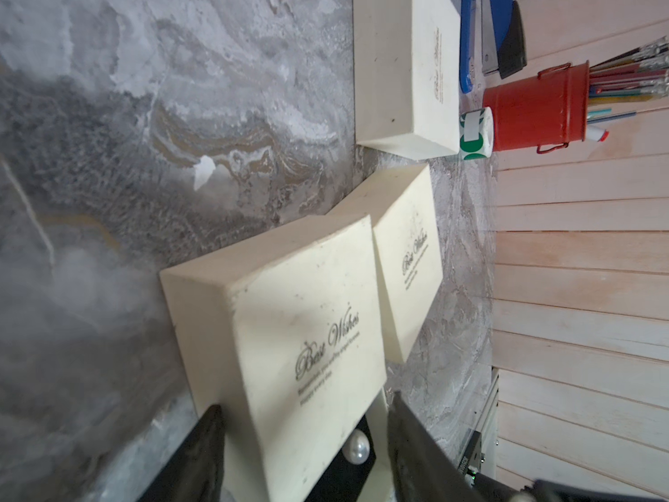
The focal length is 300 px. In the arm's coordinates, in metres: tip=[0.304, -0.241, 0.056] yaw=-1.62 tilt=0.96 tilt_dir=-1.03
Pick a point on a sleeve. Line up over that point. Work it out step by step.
Sleeve: pixel (288, 339)
Going straight down, the gripper lands at: (299, 409)
Offset right in the image ≈ -0.006 m
Offset up in the image ≈ 0.022 m
Image right, in the arm's axes = (cos(yaw), sin(yaw)) = (cos(-1.62), sin(-1.62)) = (-0.049, -0.999)
Image up, in the arm's axes = (-sin(yaw), cos(yaw)) = (0.999, -0.049)
Move = offset right × image right + offset up × image up = -0.006 × (-0.049, -0.999) + 0.022 × (0.999, -0.049) = (0.022, 0.005) m
New position = tip + move = (0.304, -0.241) + (0.022, 0.005) = (0.326, -0.236) m
Distance to move = √(0.022² + 0.005²) = 0.023 m
Lined up before moving (within 0.02 m)? 0.023 ≥ 0.02, so no
